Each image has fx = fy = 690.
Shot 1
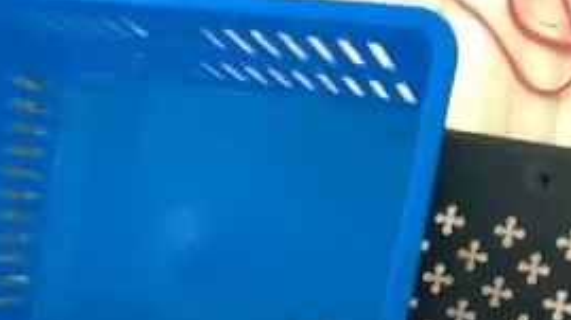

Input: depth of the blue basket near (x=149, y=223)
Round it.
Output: It's about 22 centimeters away.
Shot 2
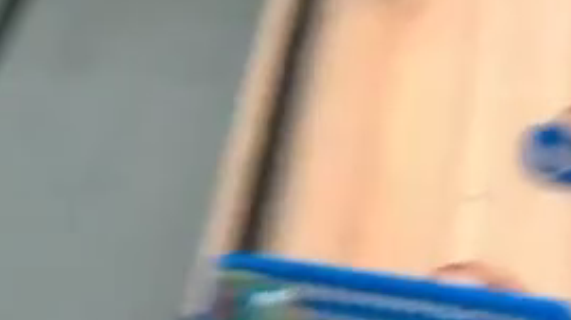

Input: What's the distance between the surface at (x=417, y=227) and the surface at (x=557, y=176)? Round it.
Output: About 11 centimeters, straight-line.
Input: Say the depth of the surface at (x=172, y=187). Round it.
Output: About 154 centimeters.
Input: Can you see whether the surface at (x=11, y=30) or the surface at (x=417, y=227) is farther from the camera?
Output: That would be the surface at (x=11, y=30).
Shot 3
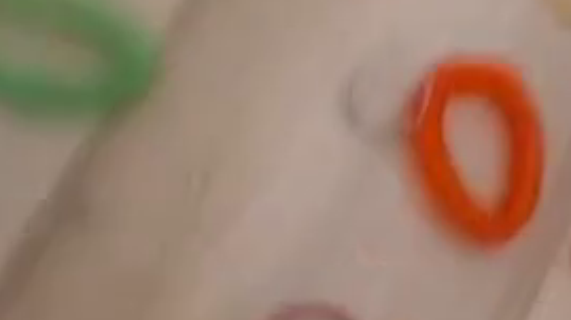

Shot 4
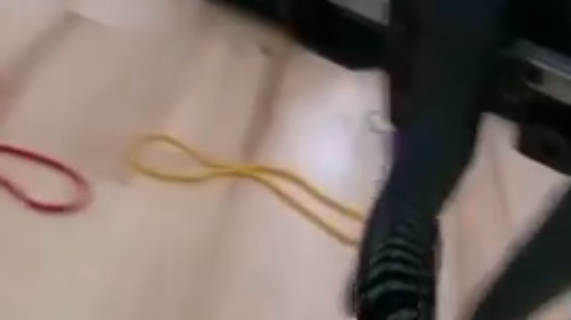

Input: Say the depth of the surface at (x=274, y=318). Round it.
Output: 31 centimeters from the camera.
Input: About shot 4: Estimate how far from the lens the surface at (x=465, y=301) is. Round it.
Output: Close to 37 centimeters.
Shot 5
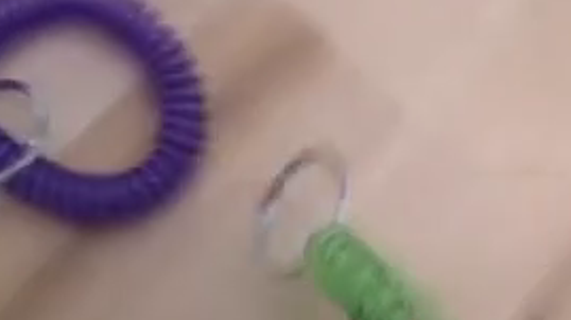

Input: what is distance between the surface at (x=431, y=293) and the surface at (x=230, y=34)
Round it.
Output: They're about 7 centimeters apart.
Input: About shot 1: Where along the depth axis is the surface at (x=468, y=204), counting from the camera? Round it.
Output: Somewhere near 18 centimeters.
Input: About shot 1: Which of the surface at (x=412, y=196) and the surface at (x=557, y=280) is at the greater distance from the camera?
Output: The surface at (x=557, y=280) is the more distant one.
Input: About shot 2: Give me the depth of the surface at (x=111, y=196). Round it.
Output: 155 centimeters, roughly.
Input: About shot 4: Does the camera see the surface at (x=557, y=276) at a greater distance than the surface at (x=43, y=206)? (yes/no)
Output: no
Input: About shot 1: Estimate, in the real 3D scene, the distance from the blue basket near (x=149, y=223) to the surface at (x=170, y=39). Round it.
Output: It's about 7 centimeters.
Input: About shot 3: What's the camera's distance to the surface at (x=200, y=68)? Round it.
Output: The depth is 20 centimeters.
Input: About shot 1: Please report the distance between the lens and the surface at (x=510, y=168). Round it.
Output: I'd estimate 18 centimeters.
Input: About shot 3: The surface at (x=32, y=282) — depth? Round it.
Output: The camera is 18 centimeters from the surface at (x=32, y=282).
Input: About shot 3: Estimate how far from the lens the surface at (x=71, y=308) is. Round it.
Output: About 18 centimeters.
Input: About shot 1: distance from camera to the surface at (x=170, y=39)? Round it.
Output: It's 18 centimeters away.
